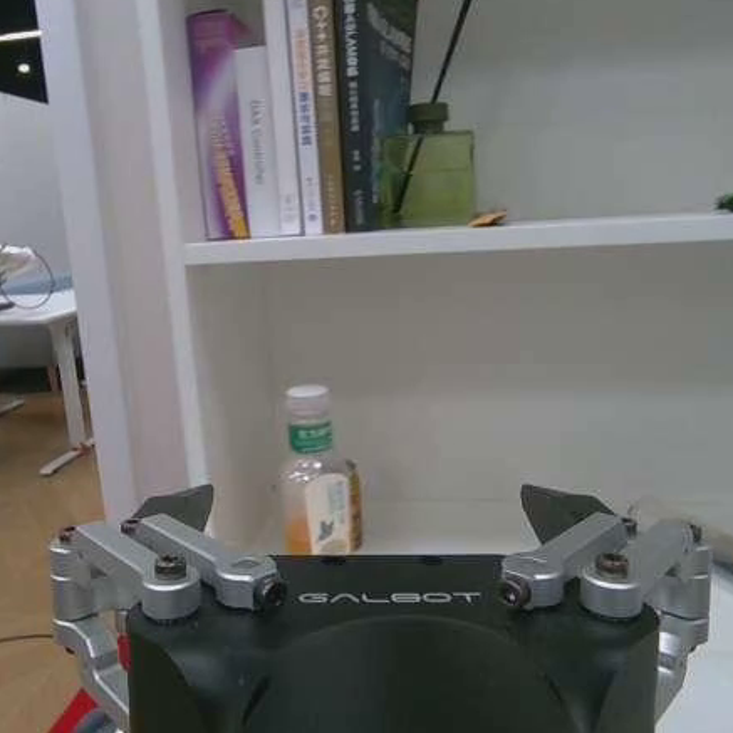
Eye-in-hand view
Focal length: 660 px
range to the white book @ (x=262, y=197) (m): 0.61
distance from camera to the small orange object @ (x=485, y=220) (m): 0.57
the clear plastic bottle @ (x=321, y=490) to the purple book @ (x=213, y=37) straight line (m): 0.42
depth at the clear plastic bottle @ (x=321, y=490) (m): 0.61
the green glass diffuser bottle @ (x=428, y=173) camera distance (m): 0.63
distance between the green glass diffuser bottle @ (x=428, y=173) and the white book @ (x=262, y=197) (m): 0.16
